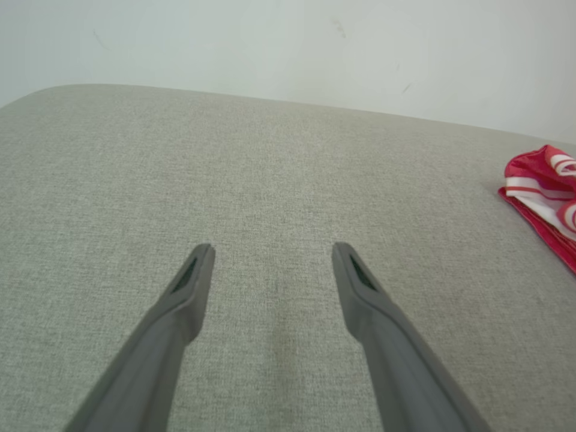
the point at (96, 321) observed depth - 5.4 inches
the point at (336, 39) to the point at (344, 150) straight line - 13.7 inches
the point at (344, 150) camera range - 11.4 inches
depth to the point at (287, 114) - 13.8 inches
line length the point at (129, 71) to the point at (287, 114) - 15.3 inches
